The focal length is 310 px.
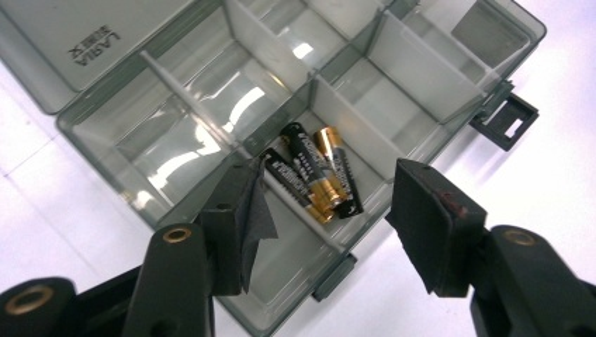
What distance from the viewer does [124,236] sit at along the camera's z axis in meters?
0.163

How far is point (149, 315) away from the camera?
4.7 centimetres

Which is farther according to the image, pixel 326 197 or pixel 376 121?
pixel 376 121

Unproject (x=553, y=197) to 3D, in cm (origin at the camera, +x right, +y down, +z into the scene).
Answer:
(14.8, 1.6, 17.6)

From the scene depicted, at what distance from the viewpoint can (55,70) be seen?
159 millimetres

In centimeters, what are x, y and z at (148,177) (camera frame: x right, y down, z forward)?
(-8.3, 0.5, 16.8)

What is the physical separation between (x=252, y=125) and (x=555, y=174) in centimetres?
18.0

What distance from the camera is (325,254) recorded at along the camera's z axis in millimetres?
164

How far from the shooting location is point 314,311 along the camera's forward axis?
0.524 feet

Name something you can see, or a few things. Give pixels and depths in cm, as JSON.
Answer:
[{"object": "grey organiser box", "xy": [175, 141], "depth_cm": 17.2}]

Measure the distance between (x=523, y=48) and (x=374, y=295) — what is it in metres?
0.152

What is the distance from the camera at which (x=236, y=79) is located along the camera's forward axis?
18.0 cm

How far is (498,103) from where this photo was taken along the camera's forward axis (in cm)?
15.0

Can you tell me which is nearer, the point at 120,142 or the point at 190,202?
the point at 190,202

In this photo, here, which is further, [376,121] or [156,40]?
[376,121]

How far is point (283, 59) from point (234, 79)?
0.132 feet

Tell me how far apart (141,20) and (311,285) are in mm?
164

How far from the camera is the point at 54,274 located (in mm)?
158
